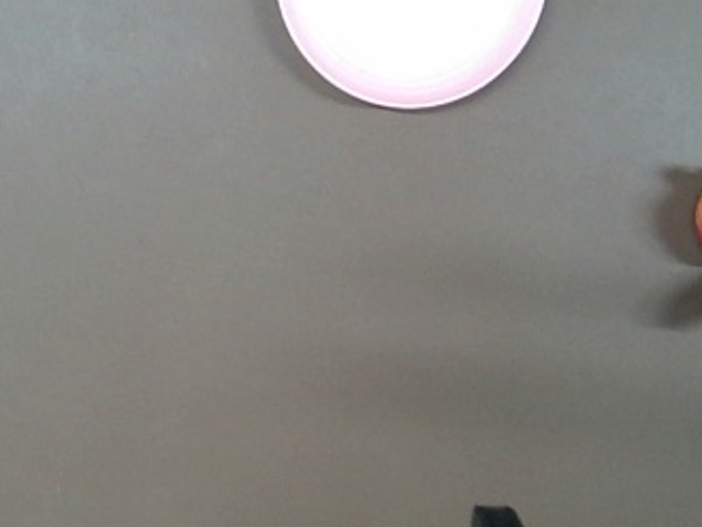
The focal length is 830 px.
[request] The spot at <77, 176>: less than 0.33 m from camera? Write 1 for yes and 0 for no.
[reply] 0
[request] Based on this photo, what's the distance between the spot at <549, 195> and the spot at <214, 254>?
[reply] Estimated: 0.267 m.
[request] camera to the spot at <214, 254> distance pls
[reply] Close to 0.644 m.
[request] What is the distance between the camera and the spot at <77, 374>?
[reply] Around 0.648 m.
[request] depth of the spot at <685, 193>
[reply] Maybe 0.674 m.
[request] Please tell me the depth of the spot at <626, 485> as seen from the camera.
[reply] About 0.707 m.
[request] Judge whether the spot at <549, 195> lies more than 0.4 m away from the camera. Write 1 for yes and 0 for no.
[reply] 1
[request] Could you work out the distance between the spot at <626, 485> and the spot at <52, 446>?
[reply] It's about 0.472 m.
